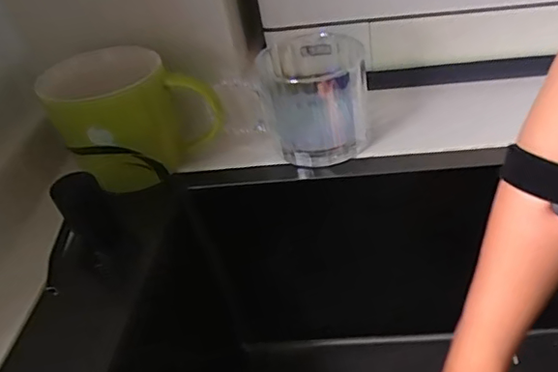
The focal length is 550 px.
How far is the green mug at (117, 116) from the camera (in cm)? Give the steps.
Opposite edges: (71, 57), (155, 184)
Physical size ≈ 12.8 cm
Size in the image = sqrt((155 - 71)^2 + (184 - 57)^2) = 152 px
Depth = focal length * physical size / size in the image = 550 * 12.8 / 152 = 46.3 cm
